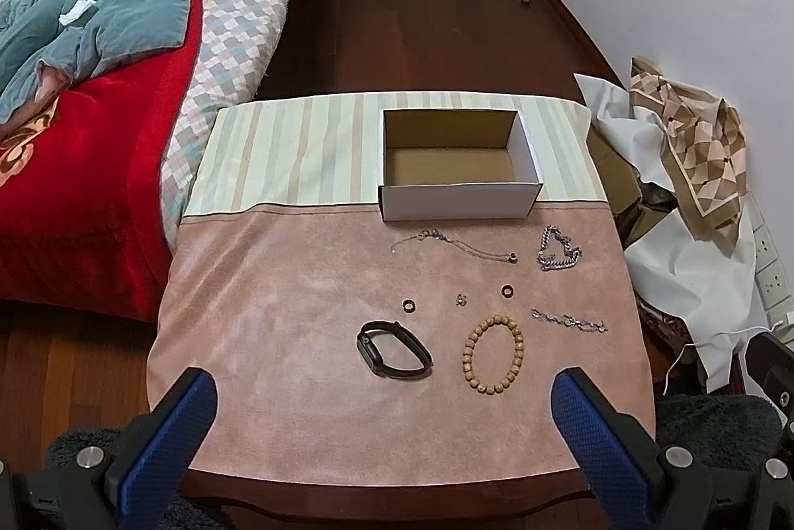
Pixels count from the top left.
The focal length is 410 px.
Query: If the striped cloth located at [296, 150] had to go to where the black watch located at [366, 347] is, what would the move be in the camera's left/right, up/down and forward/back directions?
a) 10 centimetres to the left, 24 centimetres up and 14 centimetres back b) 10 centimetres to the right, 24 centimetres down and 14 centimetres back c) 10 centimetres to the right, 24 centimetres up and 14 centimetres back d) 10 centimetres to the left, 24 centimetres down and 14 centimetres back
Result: b
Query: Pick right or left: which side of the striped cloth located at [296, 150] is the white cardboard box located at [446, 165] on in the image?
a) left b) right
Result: b
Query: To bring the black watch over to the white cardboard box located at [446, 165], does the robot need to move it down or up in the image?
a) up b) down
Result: a
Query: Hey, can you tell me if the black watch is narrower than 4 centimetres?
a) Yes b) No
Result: b
